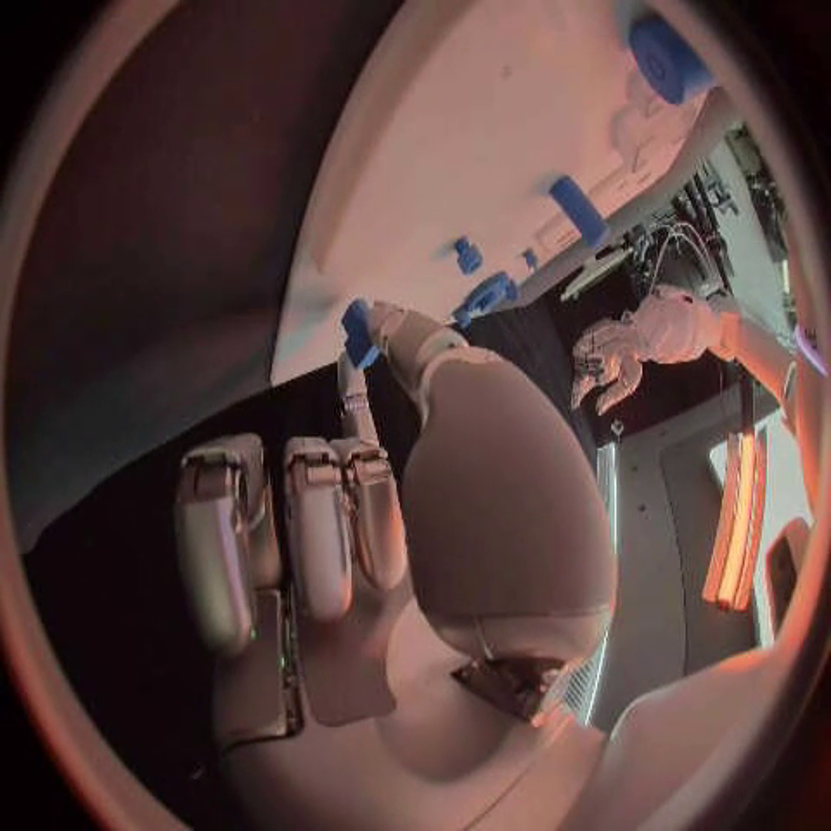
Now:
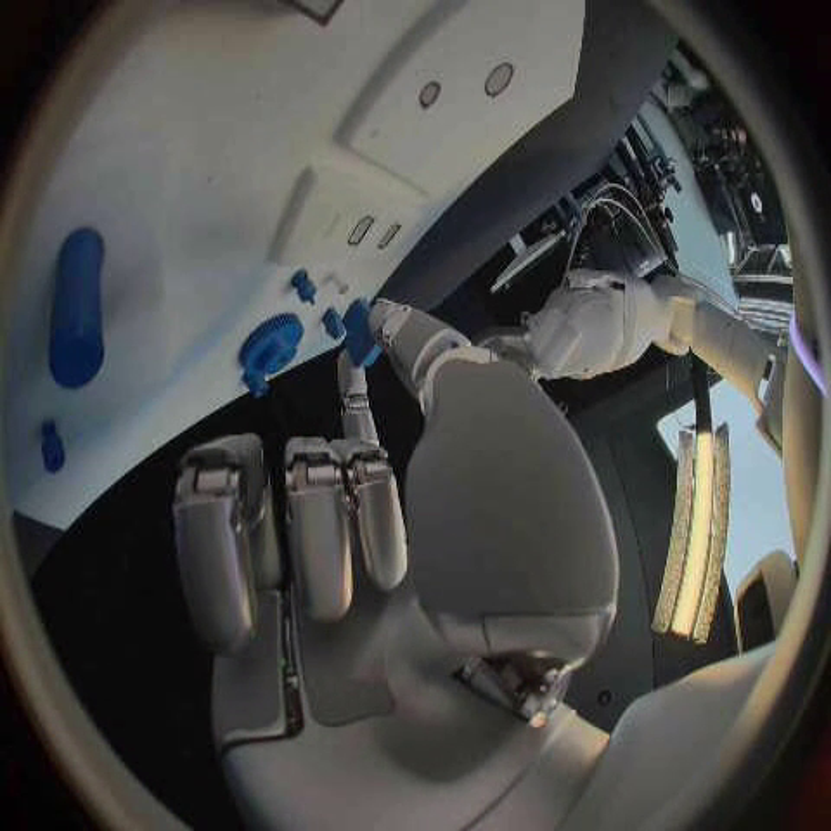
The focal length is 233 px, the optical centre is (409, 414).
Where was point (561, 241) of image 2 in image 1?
[629, 256]
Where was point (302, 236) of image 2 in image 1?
[554, 231]
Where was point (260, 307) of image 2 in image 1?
[508, 263]
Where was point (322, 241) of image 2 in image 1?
[554, 237]
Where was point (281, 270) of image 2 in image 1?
[530, 245]
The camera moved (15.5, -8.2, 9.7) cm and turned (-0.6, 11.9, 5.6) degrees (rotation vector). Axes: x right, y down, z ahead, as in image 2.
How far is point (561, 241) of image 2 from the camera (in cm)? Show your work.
In image 1: (629, 256)
Lens distortion: too large to triangulate
Depth ≈ 105.6 cm
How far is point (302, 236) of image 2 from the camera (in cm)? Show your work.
In image 1: (554, 231)
Lens distortion: too large to triangulate
Depth ≈ 11.2 cm
